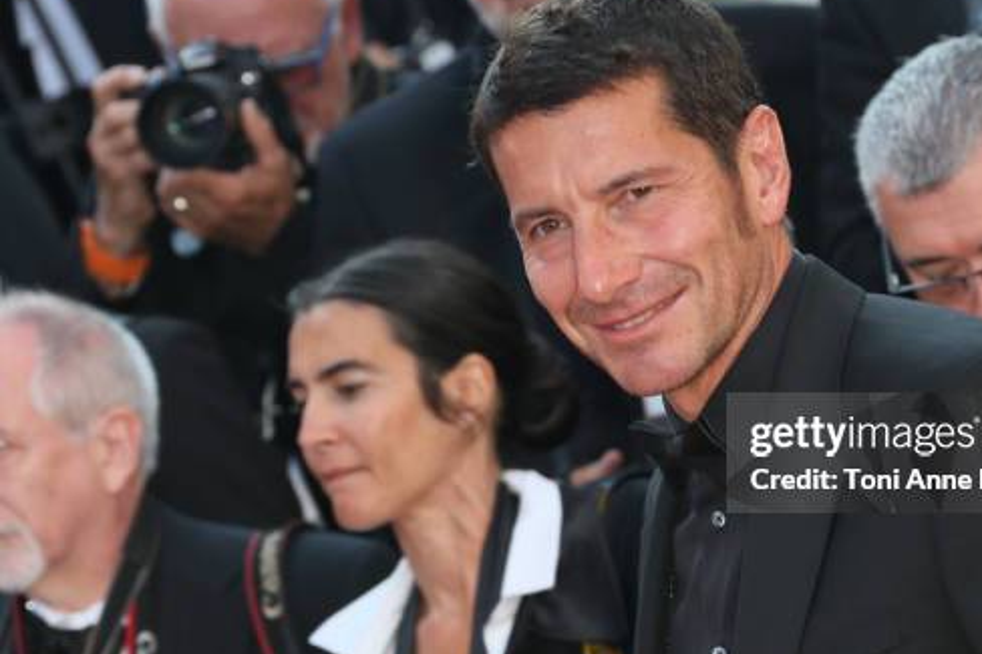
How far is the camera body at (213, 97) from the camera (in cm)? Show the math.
Edge pixels: (136, 125), (296, 125)
Physical span ≈ 30.7 cm
Apparent span = 296 - 136 = 160 px
Focal length ≈ 3970 px
Distance from the camera = focal length × physical span / apparent span = 3970 × 30.7 / 160 = 761.7 cm
